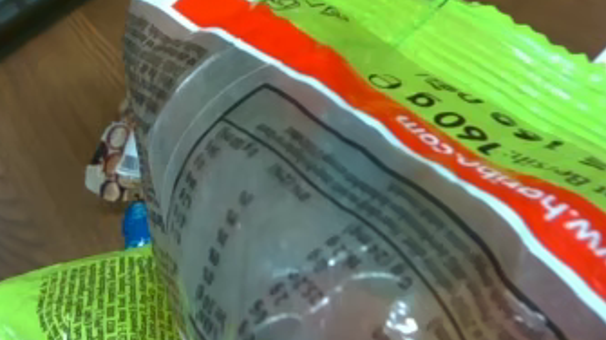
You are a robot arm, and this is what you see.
Prompt: For this image, determine the depth of point (82, 176). Report lengths in centimetres. Leave out the unit.
Response: 53.4

Prompt: What is the depth value of point (8, 9)? Report lengths in centimetres. Leave out the unit.
Response: 61.8

Prompt: So how far away from us is point (581, 6) in this picture? Report lengths in centimetres. Leave out the unit.
Response: 53.7

Prompt: Guess how far point (60, 109) is from the lens. Report lengths in centimetres. Leave out the unit.
Response: 59.2

Prompt: Please tell me the depth of point (58, 225) as seen from the camera. Report lengths in centimetres. Leave out the unit.
Response: 50.8

